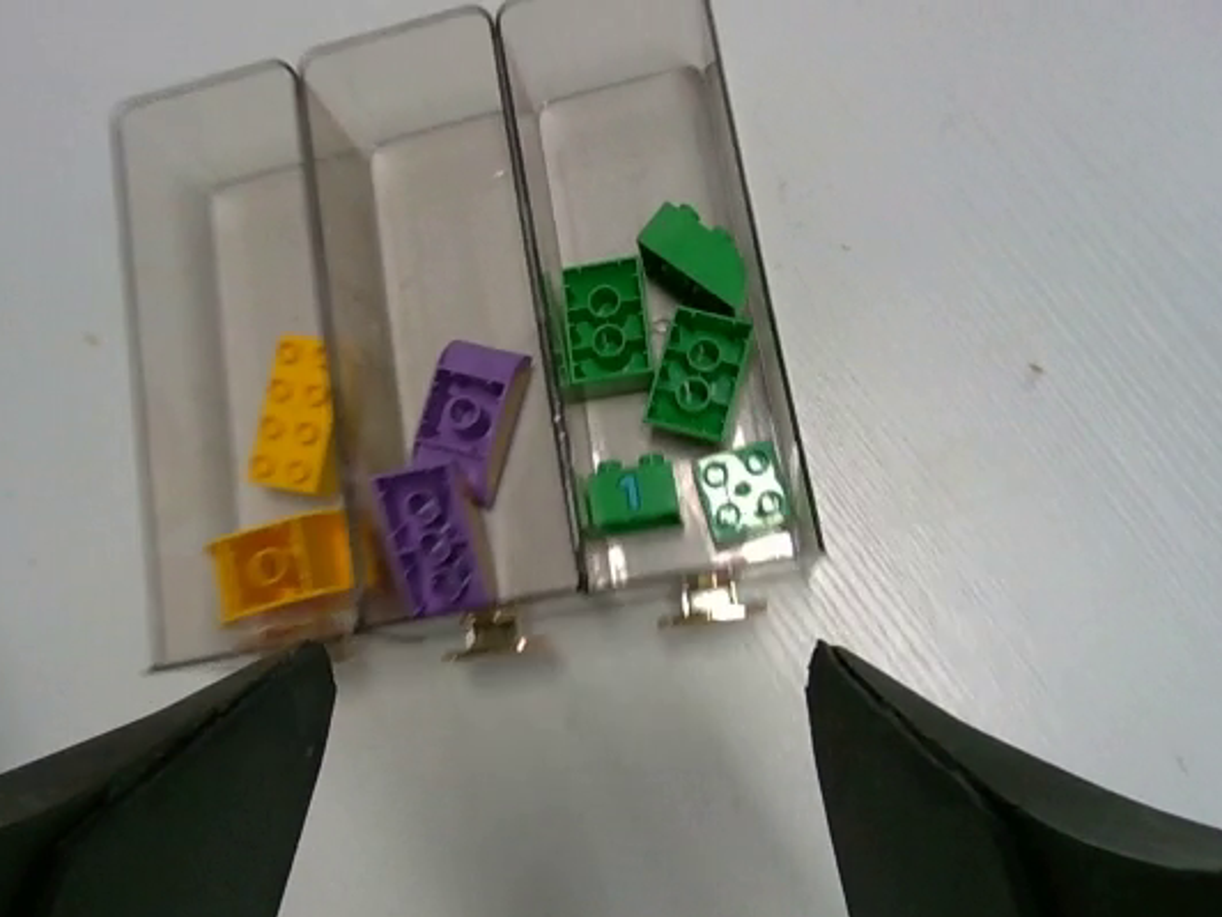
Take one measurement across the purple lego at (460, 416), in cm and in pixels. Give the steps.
Actual span ≈ 3.6 cm
Edges: (427, 407), (510, 431)
Apparent span = sqrt((510 - 427)^2 + (431 - 407)^2) = 86 px
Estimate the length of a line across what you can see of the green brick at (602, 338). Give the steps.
Actual span ≈ 5.2 cm
Edges: (596, 263), (608, 393)
Apparent span = sqrt((608 - 596)^2 + (393 - 263)^2) = 131 px
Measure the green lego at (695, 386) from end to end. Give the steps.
Actual span ≈ 4.8 cm
Edges: (682, 435), (716, 316)
Apparent span = sqrt((716 - 682)^2 + (435 - 316)^2) = 124 px
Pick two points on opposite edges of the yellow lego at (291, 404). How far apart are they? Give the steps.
Actual span ≈ 6.5 cm
Edges: (291, 336), (291, 490)
Apparent span = 490 - 336 = 154 px
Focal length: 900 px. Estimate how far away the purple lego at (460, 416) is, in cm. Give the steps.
Depth = focal length * actual span / apparent span = 900 * 3.6 / 86 = 37.7 cm
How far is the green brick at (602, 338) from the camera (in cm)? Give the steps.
Depth = focal length * actual span / apparent span = 900 * 5.2 / 131 = 35.7 cm
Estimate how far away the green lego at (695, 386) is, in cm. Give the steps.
Depth = focal length * actual span / apparent span = 900 * 4.8 / 124 = 34.8 cm
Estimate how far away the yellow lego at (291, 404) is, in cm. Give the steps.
Depth = focal length * actual span / apparent span = 900 * 6.5 / 154 = 38.0 cm
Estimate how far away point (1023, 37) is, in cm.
35.9
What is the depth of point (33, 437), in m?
0.411
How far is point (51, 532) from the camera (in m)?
0.404
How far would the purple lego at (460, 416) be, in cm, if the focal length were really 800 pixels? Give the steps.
Depth = focal length * actual span / apparent span = 800 * 3.6 / 86 = 33.5 cm
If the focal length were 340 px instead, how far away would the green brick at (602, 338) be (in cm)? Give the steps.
Depth = focal length * actual span / apparent span = 340 * 5.2 / 131 = 13.5 cm
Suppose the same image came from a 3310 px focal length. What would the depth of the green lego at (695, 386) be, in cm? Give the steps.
Depth = focal length * actual span / apparent span = 3310 * 4.8 / 124 = 128.1 cm
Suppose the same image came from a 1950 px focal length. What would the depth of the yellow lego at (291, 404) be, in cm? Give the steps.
Depth = focal length * actual span / apparent span = 1950 * 6.5 / 154 = 82.3 cm
